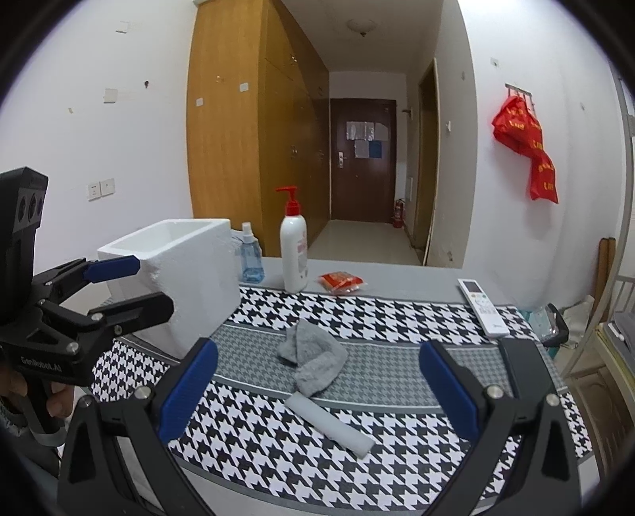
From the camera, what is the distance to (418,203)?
258.1 centimetres

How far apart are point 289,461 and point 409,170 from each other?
357.8cm

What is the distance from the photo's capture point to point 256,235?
1.59 m

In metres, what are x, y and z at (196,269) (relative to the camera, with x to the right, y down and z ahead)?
(-0.168, 0.000, 0.307)

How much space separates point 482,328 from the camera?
0.33 meters

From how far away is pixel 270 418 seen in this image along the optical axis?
0.23 m

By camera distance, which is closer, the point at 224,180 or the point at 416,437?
the point at 416,437

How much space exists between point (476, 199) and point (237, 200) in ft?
4.82

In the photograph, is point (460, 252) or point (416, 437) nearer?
point (416, 437)

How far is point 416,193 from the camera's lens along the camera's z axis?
2668 millimetres

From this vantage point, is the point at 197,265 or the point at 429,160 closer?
the point at 197,265

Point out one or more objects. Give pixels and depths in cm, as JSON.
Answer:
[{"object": "red packet", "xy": [342, 283], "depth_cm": 45.7}, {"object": "blue spray bottle", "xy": [251, 256], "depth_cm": 49.6}, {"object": "crumpled grey sock", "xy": [312, 359], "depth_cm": 29.4}, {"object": "white foam box", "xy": [179, 274], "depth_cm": 27.6}, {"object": "white foam strip", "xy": [330, 423], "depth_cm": 21.3}, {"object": "white pump bottle", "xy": [295, 246], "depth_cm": 43.1}]

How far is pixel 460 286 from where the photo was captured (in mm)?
450

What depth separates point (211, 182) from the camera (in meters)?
1.49

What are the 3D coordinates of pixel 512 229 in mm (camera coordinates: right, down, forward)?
(1141, -239, 1076)

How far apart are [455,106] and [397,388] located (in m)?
1.75

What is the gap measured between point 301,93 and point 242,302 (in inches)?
91.81

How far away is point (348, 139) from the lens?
340.5 cm
